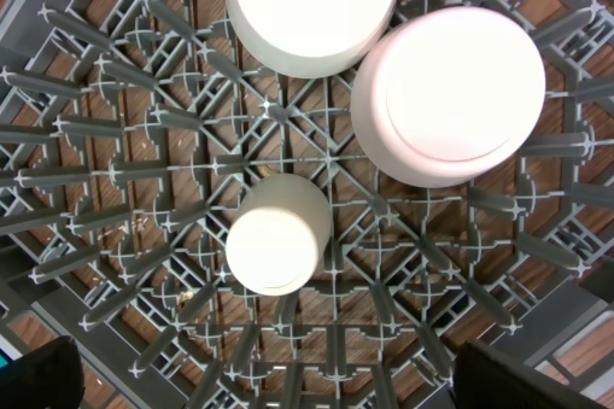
- From the camera's perspective on the wrist, up or down to point at the cup located at [448, 94]?
- up
